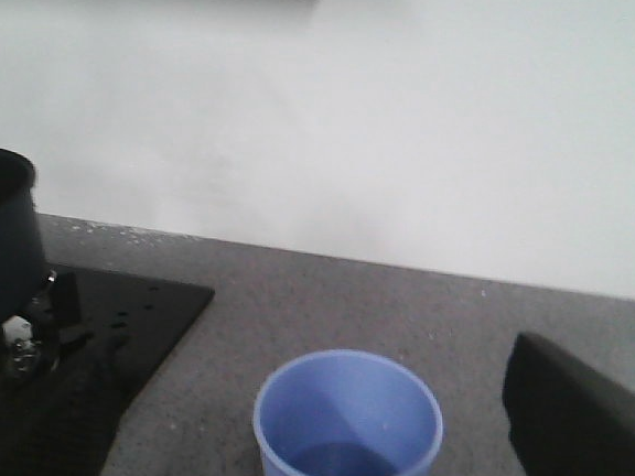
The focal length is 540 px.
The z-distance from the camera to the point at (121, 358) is 101 mm.
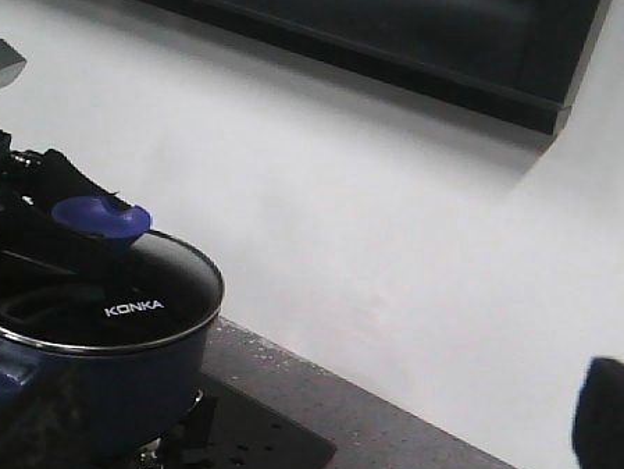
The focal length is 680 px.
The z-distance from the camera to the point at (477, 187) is 577 mm.
